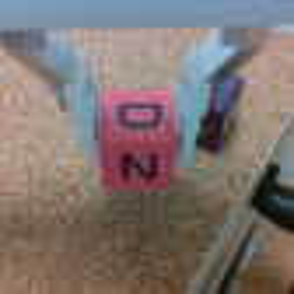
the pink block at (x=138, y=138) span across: 1.4 in
